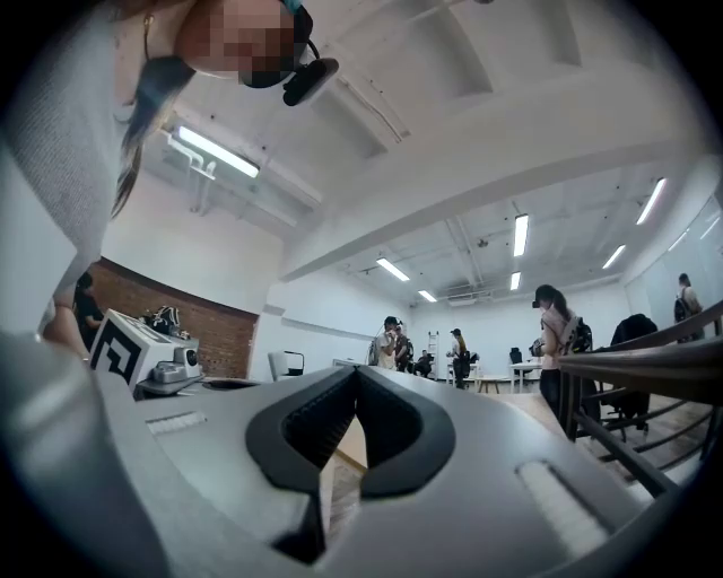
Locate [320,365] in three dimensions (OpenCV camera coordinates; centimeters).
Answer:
(-90.8, 173.1, 348.1)

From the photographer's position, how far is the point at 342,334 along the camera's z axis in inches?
160.49

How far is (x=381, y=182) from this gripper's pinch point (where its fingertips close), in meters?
1.873

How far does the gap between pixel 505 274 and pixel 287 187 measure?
5.600 m

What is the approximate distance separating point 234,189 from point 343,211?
1826mm

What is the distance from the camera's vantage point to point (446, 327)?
16.019 feet

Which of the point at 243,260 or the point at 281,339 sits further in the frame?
the point at 281,339

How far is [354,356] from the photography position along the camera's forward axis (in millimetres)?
4217

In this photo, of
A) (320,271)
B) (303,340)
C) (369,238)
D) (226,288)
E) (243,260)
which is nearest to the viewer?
(369,238)

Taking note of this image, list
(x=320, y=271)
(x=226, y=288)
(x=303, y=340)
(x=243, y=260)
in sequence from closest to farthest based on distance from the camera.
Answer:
(x=226, y=288) < (x=243, y=260) < (x=303, y=340) < (x=320, y=271)

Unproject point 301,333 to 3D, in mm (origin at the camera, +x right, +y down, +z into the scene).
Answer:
(-1238, 968, 3302)

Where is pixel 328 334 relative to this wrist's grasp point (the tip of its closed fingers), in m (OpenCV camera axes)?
(-0.761, 1.057, 3.667)

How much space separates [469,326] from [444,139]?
15.650 feet

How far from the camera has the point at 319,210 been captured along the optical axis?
7.895ft

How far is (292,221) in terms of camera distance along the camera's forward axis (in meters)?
2.836

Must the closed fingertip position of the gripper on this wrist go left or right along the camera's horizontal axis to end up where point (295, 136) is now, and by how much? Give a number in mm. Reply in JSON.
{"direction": "left", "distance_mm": 805}

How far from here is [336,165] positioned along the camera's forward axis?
2010 mm

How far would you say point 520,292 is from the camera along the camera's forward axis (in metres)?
3.682

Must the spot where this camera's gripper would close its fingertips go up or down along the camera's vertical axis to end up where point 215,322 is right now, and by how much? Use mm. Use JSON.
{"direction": "down", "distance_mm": 512}

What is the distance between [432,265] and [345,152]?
3332 mm

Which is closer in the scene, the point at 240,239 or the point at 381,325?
the point at 240,239

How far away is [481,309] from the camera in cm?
433.9

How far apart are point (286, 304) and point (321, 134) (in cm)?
258.0

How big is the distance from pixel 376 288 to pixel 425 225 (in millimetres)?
3892

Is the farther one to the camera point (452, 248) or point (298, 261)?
point (452, 248)

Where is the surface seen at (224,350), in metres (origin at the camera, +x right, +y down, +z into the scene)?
(-2.182, 1.023, 2.183)

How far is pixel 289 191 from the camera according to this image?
2.215 metres
